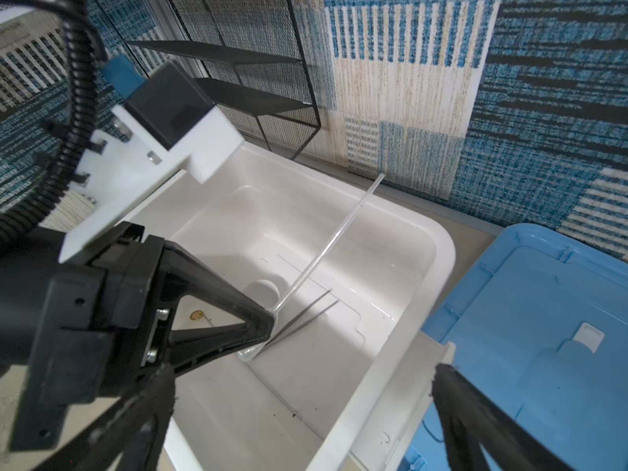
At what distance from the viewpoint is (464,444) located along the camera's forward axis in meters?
0.084

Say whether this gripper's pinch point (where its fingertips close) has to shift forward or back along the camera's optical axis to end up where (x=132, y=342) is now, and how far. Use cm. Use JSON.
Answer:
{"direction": "forward", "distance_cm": 2.4}

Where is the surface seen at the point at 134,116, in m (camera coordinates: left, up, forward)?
(0.077, 0.048, 0.110)

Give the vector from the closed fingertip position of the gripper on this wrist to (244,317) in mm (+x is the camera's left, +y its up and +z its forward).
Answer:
(38, 2, 66)

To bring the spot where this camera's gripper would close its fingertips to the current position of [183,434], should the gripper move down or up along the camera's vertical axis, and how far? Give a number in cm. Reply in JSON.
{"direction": "down", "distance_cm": 7.2}

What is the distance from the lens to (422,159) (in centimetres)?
43.3

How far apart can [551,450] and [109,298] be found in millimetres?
372

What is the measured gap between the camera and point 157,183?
11.9cm

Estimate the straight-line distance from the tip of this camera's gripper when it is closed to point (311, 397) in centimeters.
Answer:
26.0

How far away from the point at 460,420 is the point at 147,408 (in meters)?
0.094

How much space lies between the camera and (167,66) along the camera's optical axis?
4.43 inches

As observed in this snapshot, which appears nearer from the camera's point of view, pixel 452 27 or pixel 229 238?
pixel 452 27

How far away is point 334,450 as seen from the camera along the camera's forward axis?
0.501 feet

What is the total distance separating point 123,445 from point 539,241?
45.8cm

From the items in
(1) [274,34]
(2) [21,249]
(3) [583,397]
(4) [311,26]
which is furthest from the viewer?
(1) [274,34]

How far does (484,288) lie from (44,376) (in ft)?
1.318

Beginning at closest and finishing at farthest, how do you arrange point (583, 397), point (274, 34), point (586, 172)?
point (583, 397) → point (586, 172) → point (274, 34)

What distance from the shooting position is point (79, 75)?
105mm

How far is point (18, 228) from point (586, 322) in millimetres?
474

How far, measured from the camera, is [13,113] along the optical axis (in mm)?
459

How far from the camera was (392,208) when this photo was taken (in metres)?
0.233

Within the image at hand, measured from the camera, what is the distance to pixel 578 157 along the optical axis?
1.005ft

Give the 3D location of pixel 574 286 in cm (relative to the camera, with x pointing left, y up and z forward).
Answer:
(-30.7, -5.7, 32.6)

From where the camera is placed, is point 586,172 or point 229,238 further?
point 229,238

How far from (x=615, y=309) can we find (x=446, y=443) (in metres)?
0.362

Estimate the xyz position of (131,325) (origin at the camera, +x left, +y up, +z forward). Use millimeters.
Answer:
(69, -32, 98)

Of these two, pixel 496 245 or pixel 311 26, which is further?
pixel 311 26
